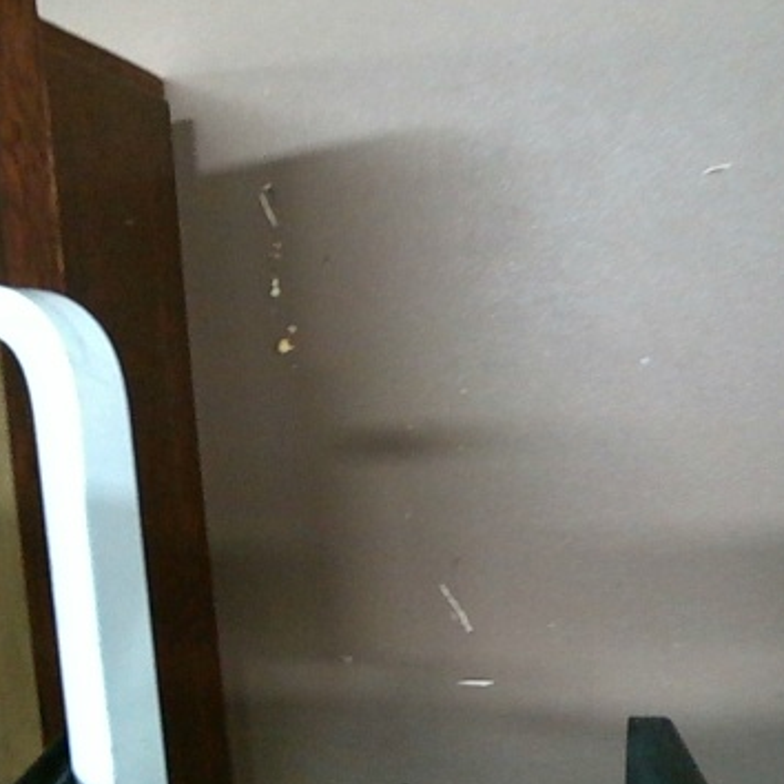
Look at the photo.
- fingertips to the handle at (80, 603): Left by 1.6 inches, then up by 1.5 inches, then back by 1.4 inches
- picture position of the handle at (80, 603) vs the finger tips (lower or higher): Higher
